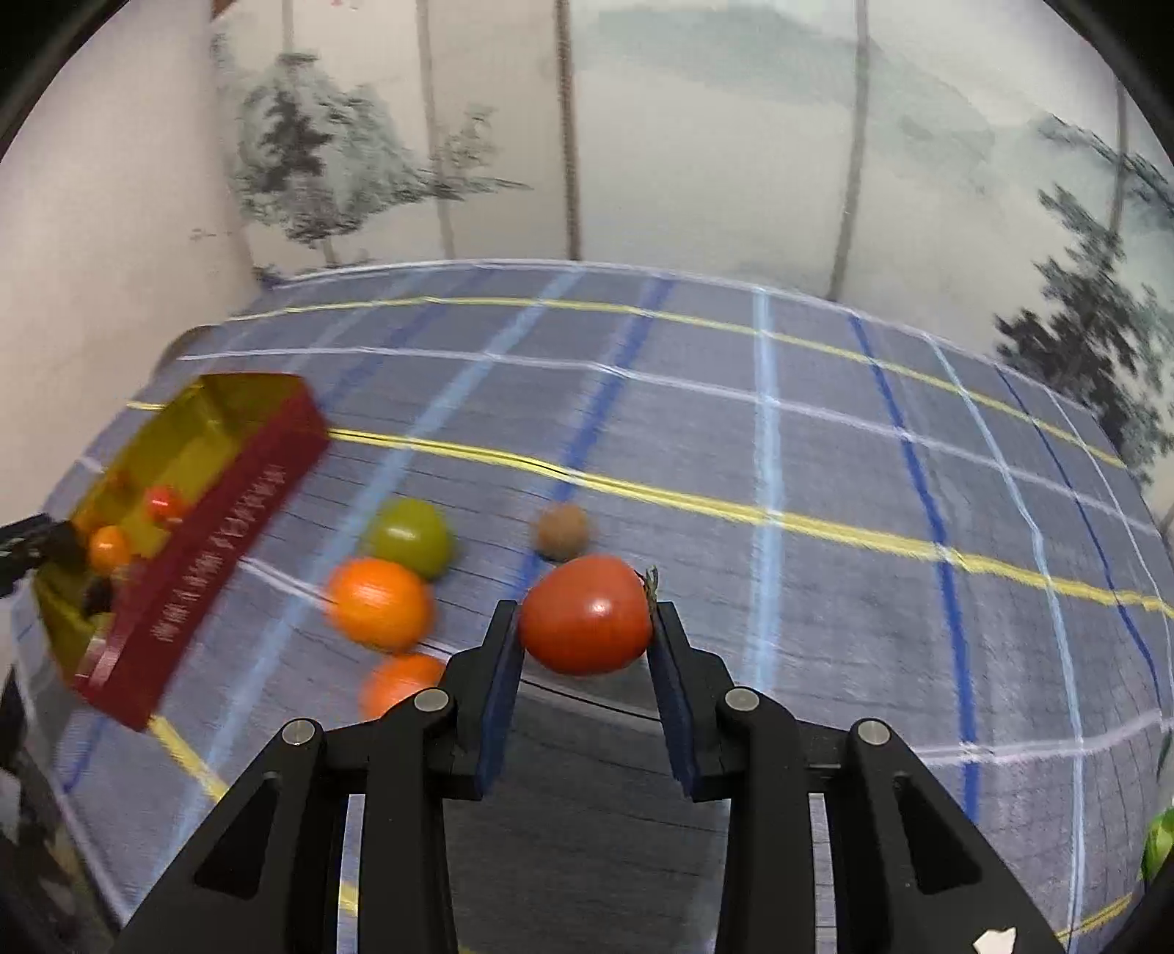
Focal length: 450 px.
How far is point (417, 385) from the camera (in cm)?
30.9
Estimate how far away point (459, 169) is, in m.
0.849
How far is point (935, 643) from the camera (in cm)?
15.3
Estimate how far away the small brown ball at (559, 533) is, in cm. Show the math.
Actual span ≈ 2.4 cm
Endpoints: (535, 533), (591, 533)
Span in the image = 591 - 535 = 56 px
Distance from the camera = focal length × actual span / span in the image = 450 × 2.4 / 56 = 19.3 cm
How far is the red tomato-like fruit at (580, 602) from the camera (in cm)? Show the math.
Actual span ≈ 2.9 cm
Endpoints: (572, 559), (595, 675)
Span in the image = √((595 - 572)² + (675 - 559)²) = 118 px
Distance from the camera = focal length × actual span / span in the image = 450 × 2.9 / 118 = 11.1 cm
